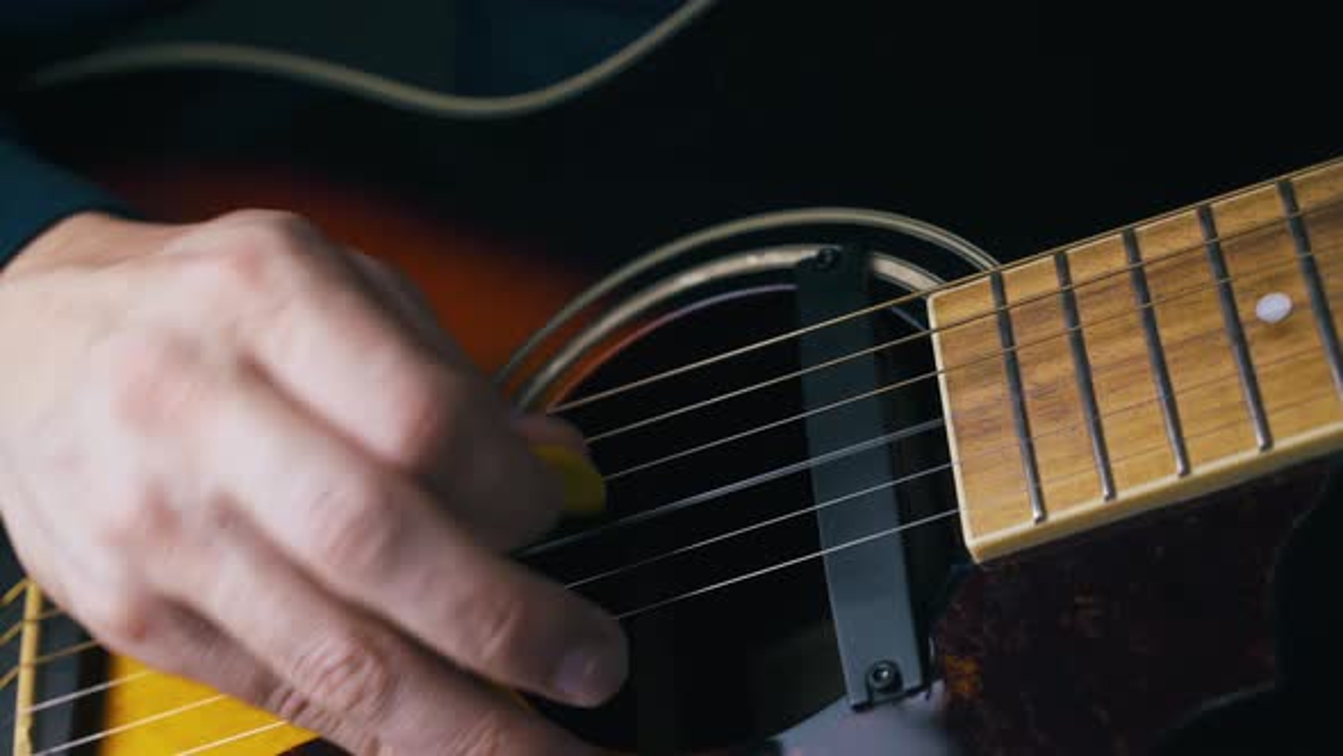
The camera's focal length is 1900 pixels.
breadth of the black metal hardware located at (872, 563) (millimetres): 17
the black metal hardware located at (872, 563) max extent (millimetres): 99
